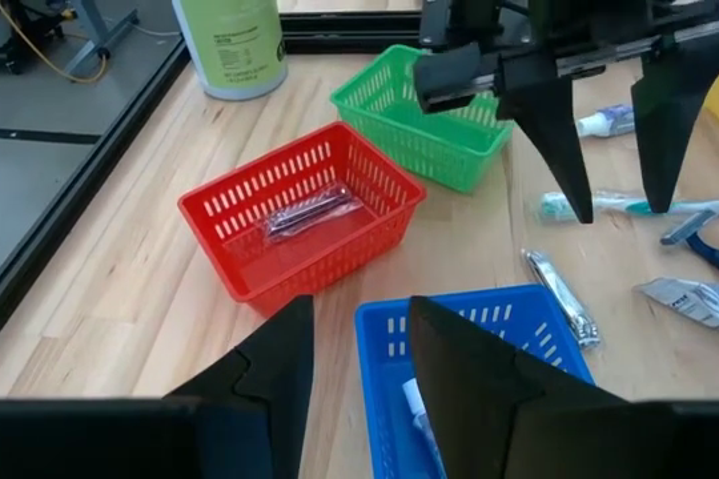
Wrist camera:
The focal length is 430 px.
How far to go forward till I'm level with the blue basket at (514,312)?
13.0 cm.
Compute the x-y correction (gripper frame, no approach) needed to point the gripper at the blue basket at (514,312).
Right by 10.3 cm / down by 7.0 cm.
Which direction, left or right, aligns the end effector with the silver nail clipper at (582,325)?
Right.
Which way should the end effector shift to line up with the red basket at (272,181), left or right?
Left.
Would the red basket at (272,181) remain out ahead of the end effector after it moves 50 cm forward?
Nope.
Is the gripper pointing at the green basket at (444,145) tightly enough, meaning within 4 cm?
Nope.
